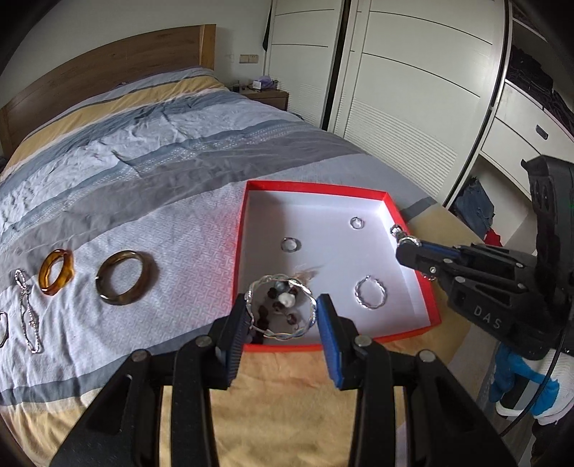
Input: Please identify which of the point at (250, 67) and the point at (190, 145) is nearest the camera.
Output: The point at (190, 145).
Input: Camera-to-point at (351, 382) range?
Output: 6.4cm.
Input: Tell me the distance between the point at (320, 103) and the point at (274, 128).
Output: 98.6cm.
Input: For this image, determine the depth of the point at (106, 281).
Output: 19.4cm.
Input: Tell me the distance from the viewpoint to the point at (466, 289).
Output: 8.7cm.
